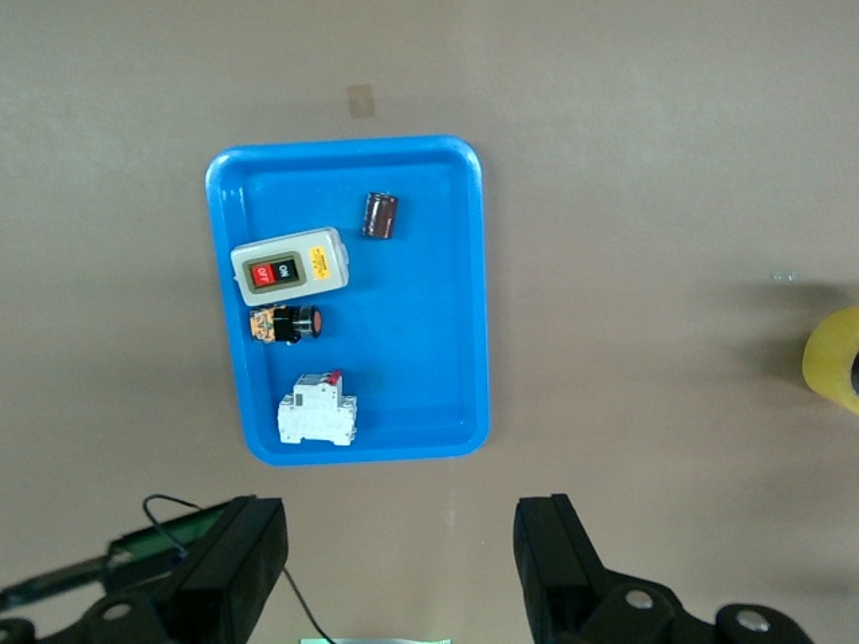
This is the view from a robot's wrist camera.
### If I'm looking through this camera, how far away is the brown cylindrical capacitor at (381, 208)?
50.4 centimeters

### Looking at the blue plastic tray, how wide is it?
26.2 centimeters

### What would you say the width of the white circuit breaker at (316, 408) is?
8.1 centimeters

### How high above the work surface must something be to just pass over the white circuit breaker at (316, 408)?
3.7 centimeters

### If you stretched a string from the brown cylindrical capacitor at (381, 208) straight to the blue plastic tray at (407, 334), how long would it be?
13.7 centimeters

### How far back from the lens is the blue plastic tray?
56.2 centimeters

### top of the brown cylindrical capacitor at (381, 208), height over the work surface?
2.5 centimeters

